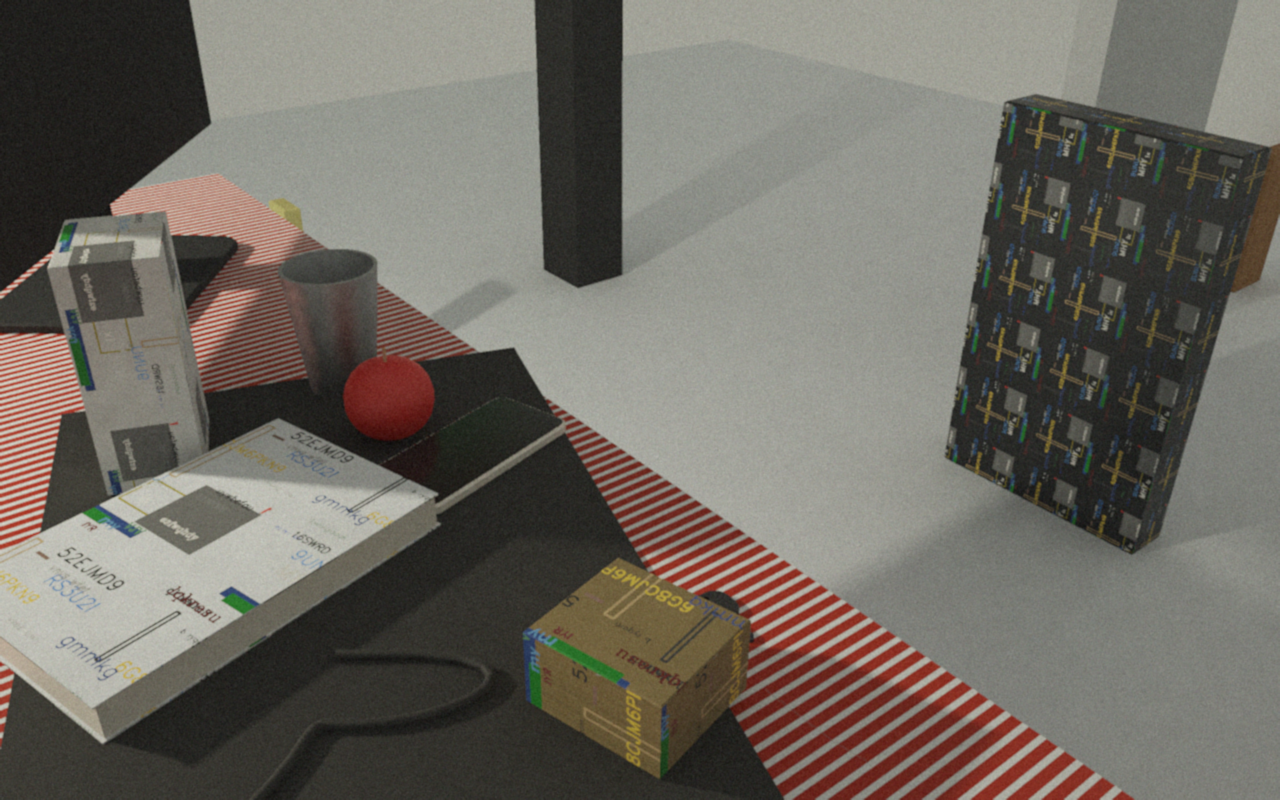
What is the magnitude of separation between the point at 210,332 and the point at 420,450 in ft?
1.000

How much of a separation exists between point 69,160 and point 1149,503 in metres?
1.927

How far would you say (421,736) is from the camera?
554 millimetres

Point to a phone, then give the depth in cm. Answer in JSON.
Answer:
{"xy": [475, 449], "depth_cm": 77.9}

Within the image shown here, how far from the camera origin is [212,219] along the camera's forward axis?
3.985 feet

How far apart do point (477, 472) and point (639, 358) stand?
217.0 cm

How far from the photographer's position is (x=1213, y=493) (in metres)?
2.378

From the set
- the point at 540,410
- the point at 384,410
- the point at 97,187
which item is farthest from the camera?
the point at 97,187

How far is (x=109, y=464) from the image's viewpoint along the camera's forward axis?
2.386 feet

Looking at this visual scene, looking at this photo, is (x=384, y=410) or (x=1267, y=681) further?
(x=1267, y=681)

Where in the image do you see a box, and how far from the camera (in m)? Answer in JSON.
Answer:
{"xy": [637, 664], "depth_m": 0.533}

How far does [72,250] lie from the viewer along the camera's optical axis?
0.684m

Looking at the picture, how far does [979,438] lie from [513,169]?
8.232 ft

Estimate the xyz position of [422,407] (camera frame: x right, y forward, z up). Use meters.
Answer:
(-0.154, 0.784, -0.005)

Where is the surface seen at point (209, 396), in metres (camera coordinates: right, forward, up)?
(-0.335, 0.859, 0.003)

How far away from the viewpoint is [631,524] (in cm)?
71.9

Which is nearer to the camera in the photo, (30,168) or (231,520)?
(231,520)

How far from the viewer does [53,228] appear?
36.28 inches

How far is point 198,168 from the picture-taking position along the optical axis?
14.155ft
